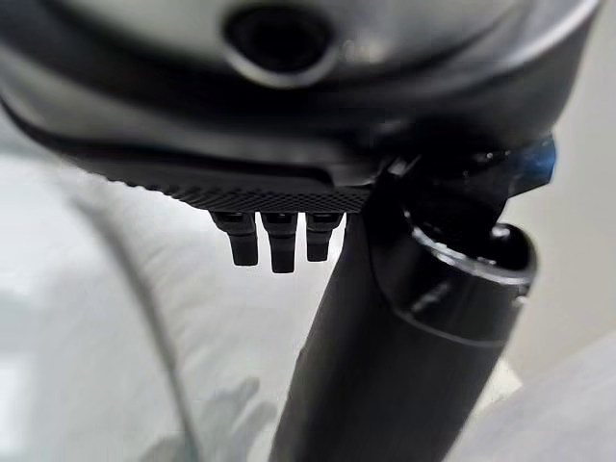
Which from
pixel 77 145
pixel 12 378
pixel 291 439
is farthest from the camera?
pixel 12 378

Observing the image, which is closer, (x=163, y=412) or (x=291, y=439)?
(x=291, y=439)

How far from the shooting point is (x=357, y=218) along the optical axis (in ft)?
0.239

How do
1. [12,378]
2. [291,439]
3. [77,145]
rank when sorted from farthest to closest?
[12,378], [291,439], [77,145]

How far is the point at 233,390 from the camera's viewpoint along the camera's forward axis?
0.230 metres

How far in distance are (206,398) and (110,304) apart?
0.429 feet

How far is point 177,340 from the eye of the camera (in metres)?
0.256

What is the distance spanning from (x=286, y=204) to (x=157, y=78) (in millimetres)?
41

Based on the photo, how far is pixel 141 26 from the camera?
0.043m

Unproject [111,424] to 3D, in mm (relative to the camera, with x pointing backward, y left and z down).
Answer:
(-229, 166, 144)

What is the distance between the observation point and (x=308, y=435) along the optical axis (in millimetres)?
85

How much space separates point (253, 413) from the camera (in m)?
0.230

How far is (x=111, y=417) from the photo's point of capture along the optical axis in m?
0.230

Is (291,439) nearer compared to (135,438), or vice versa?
(291,439)

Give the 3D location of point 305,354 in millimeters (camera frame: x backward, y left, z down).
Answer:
(-89, 5, 34)

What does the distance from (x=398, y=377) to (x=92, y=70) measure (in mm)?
84

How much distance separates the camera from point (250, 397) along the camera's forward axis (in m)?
0.231

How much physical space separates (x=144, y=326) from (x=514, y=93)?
1.044ft

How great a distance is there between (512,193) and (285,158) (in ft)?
0.164

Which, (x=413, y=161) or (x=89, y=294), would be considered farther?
(x=89, y=294)

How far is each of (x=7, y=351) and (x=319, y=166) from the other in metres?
0.288

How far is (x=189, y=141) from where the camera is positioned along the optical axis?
0.060m

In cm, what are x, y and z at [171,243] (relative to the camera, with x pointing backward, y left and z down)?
(-31.5, 16.2, 0.1)
